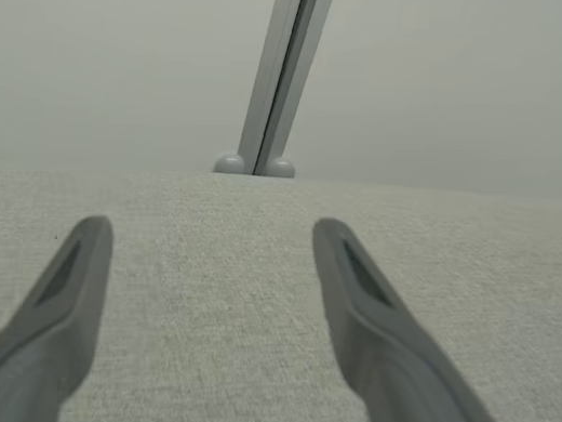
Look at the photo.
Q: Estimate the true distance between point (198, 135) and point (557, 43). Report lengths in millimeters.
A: 488 millimeters.
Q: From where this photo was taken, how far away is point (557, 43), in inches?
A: 28.5 inches.
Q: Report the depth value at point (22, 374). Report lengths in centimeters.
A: 6.8 centimeters.
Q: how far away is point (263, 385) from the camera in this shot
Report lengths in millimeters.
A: 195 millimeters.
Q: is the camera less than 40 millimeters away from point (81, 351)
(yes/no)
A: No.
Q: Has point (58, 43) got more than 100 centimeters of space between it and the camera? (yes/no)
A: No.
